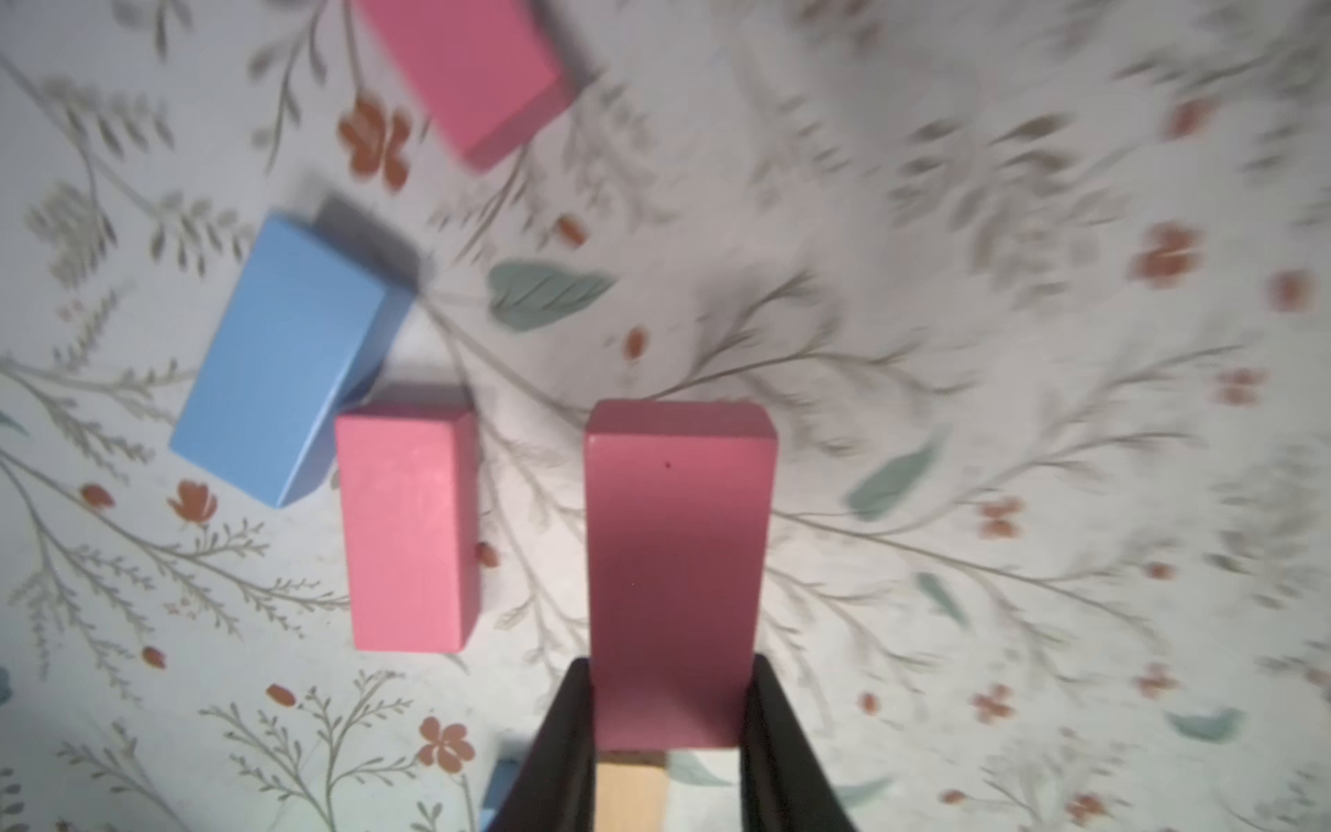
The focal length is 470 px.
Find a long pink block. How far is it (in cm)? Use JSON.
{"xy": [681, 460], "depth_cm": 7.3}
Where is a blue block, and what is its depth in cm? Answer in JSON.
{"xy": [312, 319], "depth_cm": 10.7}
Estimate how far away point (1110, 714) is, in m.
0.155
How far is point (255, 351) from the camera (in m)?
0.108
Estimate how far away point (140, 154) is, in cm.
11.1
